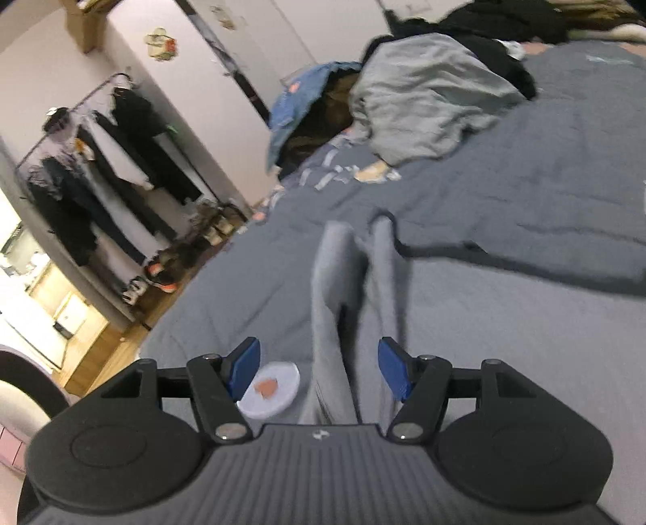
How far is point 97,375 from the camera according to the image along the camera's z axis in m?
1.844

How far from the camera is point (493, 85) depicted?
1.327 feet

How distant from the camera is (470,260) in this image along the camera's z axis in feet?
0.806

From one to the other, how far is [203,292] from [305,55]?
7.004 feet

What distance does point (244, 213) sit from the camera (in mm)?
1954

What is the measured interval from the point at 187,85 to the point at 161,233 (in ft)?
3.011

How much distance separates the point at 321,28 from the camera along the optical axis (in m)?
1.623

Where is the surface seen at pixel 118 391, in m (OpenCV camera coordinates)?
(-0.060, 0.036, 0.070)

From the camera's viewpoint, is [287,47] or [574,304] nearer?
[574,304]

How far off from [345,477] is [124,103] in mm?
1970

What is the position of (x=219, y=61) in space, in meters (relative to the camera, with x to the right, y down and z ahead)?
(-0.573, -1.203, 1.340)

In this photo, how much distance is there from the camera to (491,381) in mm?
74

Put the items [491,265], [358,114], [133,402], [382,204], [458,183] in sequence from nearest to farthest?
[133,402] < [491,265] < [458,183] < [382,204] < [358,114]

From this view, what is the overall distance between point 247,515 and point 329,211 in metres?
0.471

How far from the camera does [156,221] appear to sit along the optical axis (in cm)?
162.3

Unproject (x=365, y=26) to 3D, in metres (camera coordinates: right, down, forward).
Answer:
(0.297, -1.589, 1.446)

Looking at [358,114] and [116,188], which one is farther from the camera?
[116,188]

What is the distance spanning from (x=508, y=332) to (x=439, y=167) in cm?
30.0

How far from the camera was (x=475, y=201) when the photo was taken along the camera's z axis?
318 millimetres

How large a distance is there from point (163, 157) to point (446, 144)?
1591mm

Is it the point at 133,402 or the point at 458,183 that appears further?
the point at 458,183

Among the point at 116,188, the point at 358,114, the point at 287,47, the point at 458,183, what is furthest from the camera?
the point at 287,47

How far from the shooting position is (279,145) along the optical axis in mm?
1051
